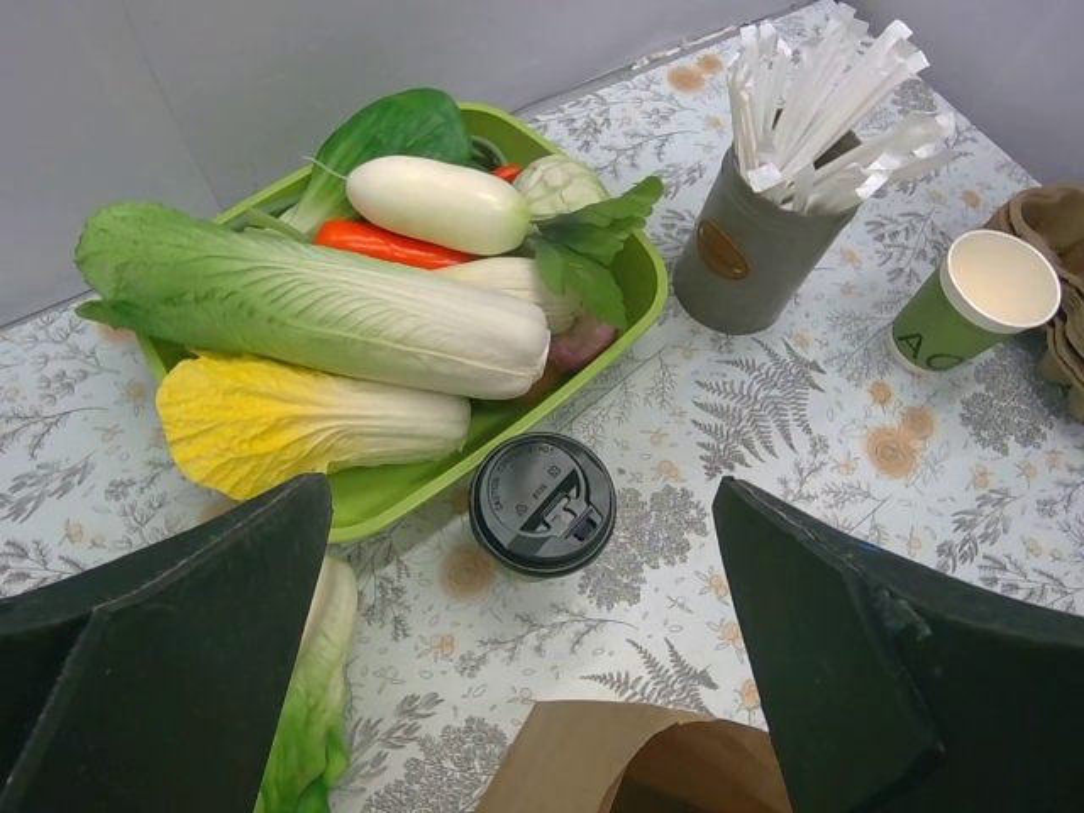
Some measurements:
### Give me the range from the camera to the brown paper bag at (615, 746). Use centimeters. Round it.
19 centimeters.

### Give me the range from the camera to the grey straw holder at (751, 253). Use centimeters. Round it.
50 centimeters.

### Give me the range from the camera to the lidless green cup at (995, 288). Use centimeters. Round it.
50 centimeters.

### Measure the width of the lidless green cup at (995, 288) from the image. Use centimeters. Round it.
8 centimeters.

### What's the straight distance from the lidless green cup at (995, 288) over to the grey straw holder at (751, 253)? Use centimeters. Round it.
19 centimeters.

